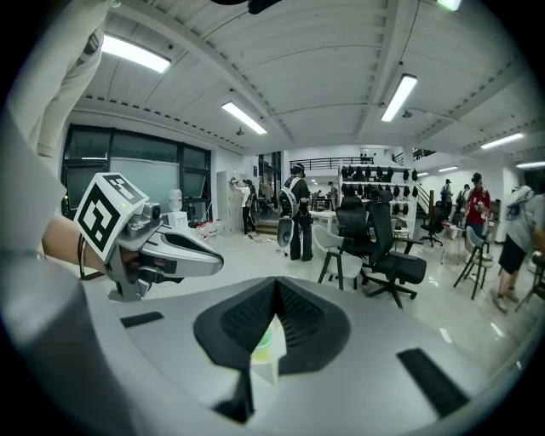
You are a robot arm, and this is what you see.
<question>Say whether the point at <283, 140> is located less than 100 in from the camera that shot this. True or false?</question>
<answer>false</answer>
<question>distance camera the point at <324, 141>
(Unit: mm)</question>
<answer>around 3300 mm</answer>
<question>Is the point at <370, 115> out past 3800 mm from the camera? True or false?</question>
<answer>false</answer>
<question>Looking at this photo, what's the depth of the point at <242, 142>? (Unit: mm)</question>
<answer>around 3725 mm</answer>
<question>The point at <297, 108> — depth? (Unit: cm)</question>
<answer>around 209.7 cm</answer>
